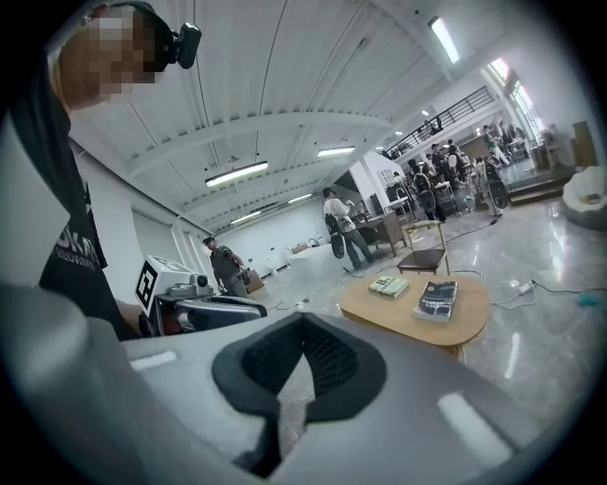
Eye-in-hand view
Nearer to camera: the surface at 305,206, or the surface at 229,128?
=> The surface at 229,128
Nearer to camera: the surface at 306,206, or the surface at 373,311?
=> The surface at 373,311
Nearer to camera: the surface at 288,228, or the surface at 188,188?
=> The surface at 188,188
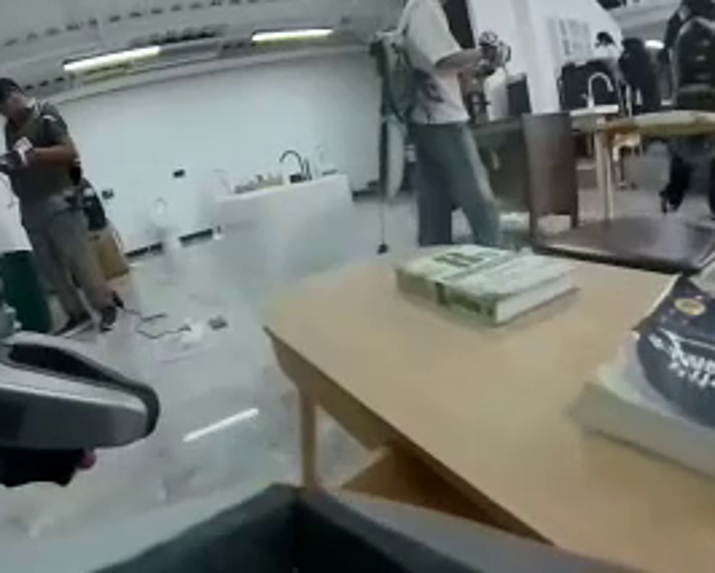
Nearer to camera: the surface at 25,345, or the surface at 192,87?
=> The surface at 25,345
Nearer to camera: the surface at 361,359, or the surface at 202,98?
=> The surface at 361,359
Nearer to camera: the surface at 595,531, or the surface at 116,189?
=> The surface at 595,531
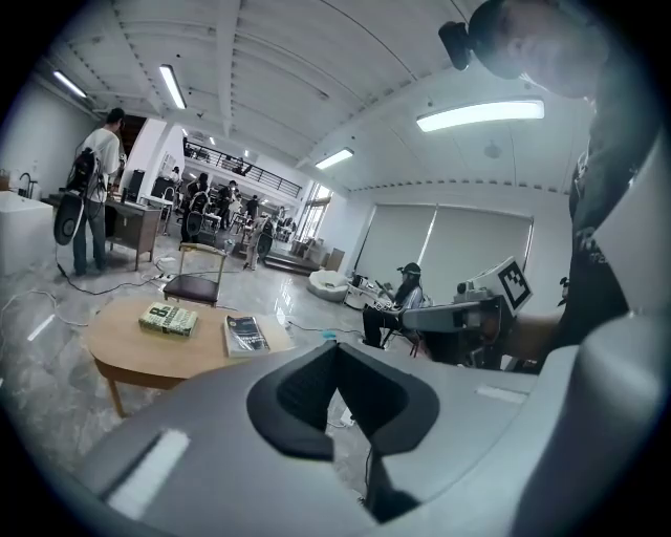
Nearer to camera: the surface at 385,219, or the surface at 316,119?
=> The surface at 316,119
Nearer to camera: the surface at 276,156, or the surface at 374,133?
=> The surface at 374,133
Nearer to camera: the surface at 421,300, or the surface at 355,243?
=> The surface at 421,300
